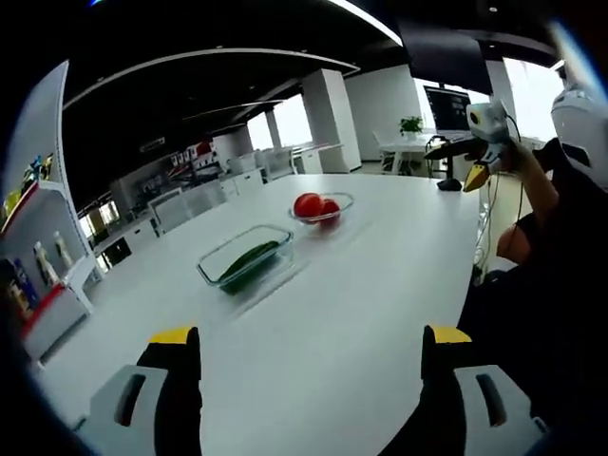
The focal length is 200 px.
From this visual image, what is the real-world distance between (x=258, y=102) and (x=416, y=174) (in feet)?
15.353

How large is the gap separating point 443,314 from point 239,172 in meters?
2.861

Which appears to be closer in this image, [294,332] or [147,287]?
[294,332]

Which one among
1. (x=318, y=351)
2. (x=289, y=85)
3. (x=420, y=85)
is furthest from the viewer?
(x=289, y=85)

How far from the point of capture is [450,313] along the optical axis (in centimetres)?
21.0

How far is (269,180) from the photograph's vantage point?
2699 mm

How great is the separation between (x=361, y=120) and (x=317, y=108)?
3.946ft

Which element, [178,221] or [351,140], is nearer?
[178,221]

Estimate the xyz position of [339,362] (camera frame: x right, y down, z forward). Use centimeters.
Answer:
(3.5, 15.8, 20.3)

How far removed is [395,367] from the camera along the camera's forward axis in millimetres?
176

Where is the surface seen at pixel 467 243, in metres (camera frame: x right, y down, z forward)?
(0.318, 0.025, 0.316)

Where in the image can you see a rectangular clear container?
(211, 261)

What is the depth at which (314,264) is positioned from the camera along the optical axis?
39.6 centimetres

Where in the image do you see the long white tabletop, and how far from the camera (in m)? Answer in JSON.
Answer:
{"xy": [379, 285], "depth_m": 0.303}

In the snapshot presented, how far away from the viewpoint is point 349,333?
0.238m

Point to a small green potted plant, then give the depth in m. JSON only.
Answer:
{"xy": [411, 123], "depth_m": 2.247}

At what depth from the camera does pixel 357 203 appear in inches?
24.45

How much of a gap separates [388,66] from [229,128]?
4980mm

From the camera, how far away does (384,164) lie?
246.9 cm

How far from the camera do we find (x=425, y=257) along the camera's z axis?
325 mm

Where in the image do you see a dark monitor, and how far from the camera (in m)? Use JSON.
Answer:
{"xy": [446, 106], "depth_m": 0.634}
